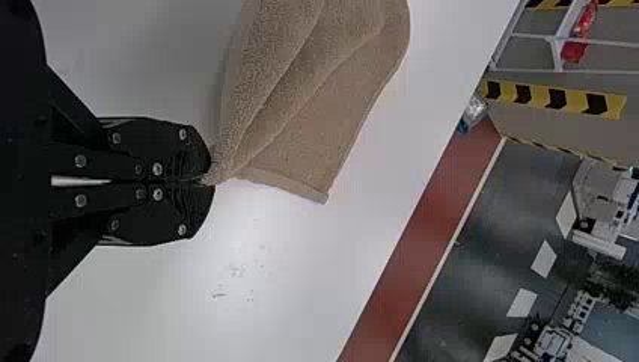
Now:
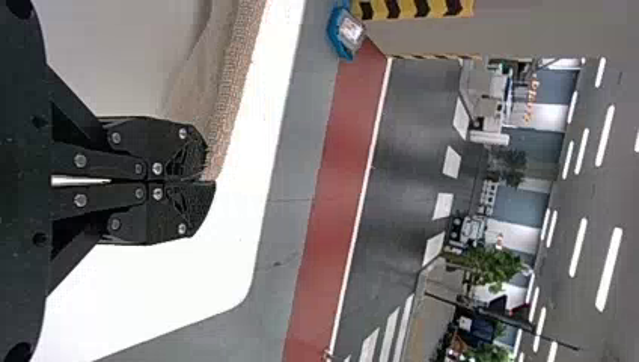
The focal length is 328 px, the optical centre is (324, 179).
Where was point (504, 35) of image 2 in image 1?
out of view
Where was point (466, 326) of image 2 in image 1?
out of view
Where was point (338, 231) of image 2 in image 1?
[403, 299]
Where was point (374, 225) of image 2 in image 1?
[441, 303]
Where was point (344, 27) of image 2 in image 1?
[466, 102]
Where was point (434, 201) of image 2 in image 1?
[513, 295]
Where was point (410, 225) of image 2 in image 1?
[478, 314]
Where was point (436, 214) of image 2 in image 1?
[511, 311]
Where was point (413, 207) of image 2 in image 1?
[487, 295]
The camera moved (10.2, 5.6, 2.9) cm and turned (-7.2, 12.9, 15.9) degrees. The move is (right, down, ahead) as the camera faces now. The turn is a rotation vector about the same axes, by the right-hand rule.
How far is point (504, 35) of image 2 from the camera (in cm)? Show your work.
Match in image 1: out of view, so can't triangulate
Depth ≈ 211.9 cm
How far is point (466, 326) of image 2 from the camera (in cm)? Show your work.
Match in image 1: out of view, so can't triangulate
Depth ≈ 1160.6 cm
